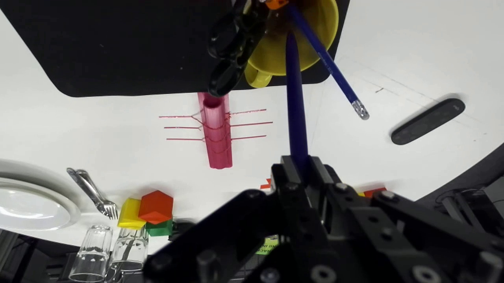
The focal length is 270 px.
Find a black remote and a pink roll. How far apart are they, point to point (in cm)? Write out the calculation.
Black remote: pixel (428, 121), depth ≈ 45.3 cm
Pink roll: pixel (216, 134), depth ≈ 41.4 cm
Gap in the image plane ≈ 35.3 cm
Depth gap = 45.3 − 41.4 = 3.9 cm
Distance = √(gap in the image plane² + depth gap²) = √(35.3² + 3.9²) = 35.5 cm
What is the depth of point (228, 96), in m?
0.39
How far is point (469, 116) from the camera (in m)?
0.46
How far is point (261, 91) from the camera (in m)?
0.39
